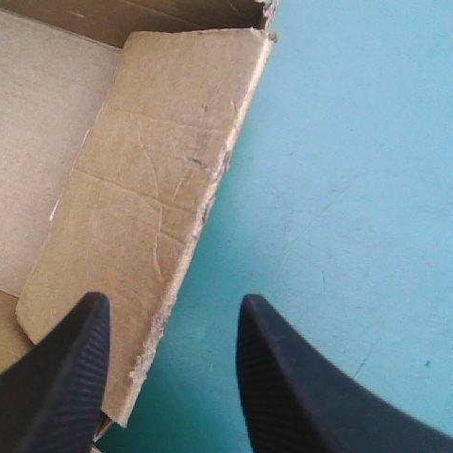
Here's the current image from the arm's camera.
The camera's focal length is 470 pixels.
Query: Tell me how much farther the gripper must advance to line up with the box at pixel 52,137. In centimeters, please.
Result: Looks like 19.6 centimeters.
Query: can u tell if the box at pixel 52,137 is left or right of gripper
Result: Going by the photo, left.
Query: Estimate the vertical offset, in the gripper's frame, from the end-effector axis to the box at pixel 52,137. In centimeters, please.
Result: The box at pixel 52,137 is 0.7 centimeters up.
